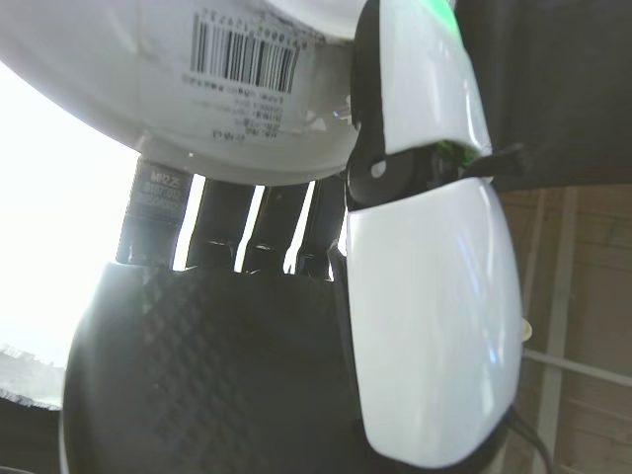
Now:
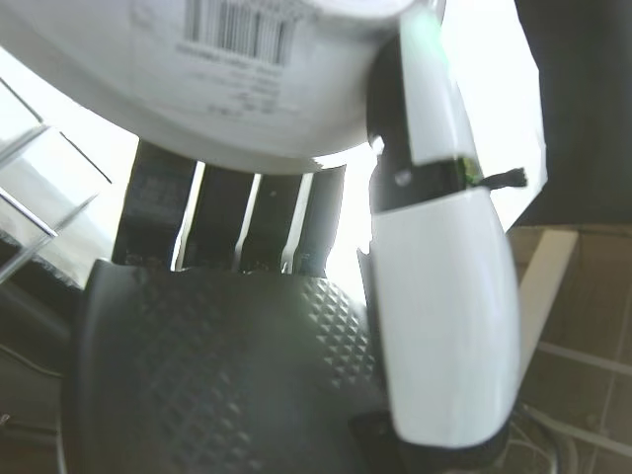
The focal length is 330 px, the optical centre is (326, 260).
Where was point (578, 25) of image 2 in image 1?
out of view
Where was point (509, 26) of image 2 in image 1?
out of view
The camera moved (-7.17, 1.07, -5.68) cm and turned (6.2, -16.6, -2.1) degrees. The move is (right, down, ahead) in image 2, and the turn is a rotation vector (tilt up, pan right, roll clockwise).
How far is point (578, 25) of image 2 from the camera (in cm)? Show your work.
Match in image 1: out of view, so can't triangulate
Depth by eye ~ 62.8 cm
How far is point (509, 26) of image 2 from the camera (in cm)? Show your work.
Match in image 1: out of view, so can't triangulate
Depth by eye ~ 53.9 cm
